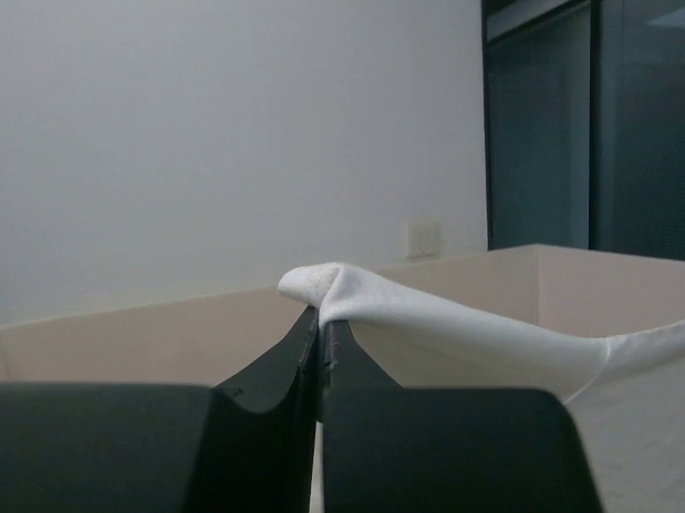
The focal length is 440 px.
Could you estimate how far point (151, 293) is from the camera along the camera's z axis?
825 millimetres

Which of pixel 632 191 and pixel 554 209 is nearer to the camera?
pixel 632 191

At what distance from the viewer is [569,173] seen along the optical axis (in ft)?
8.590

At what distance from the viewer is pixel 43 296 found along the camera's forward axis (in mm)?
758

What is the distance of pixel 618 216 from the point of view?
2361 millimetres

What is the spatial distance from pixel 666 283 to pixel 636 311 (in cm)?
9.1

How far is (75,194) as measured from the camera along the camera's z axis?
29.87 inches

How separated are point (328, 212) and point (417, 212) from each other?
22.9 centimetres

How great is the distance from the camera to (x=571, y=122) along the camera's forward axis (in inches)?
101.59

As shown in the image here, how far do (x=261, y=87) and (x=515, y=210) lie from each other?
254.6 centimetres

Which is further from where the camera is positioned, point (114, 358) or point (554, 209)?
point (554, 209)

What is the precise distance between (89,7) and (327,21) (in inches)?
17.22

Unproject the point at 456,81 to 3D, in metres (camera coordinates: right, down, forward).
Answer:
(0.272, -0.419, 1.037)

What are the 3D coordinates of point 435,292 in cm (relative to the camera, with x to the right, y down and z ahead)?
(22.1, 8.5, 103.5)

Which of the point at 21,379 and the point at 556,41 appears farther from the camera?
the point at 556,41

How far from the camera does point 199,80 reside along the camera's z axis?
0.816 m

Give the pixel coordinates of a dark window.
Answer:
[591, 123]

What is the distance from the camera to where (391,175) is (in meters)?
1.000
